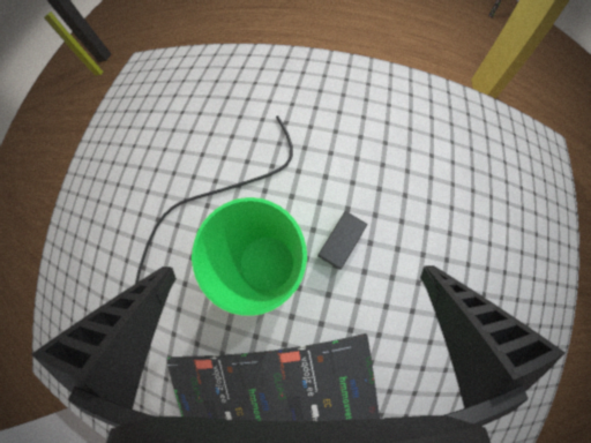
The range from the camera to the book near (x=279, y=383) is 23.5 centimetres.
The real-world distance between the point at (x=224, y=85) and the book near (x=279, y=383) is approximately 40.4 centimetres.
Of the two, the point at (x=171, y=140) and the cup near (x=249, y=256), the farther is the point at (x=171, y=140).
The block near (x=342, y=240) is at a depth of 26.1 centimetres.
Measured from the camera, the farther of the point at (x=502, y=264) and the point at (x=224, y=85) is the point at (x=224, y=85).
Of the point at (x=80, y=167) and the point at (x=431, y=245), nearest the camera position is the point at (x=431, y=245).
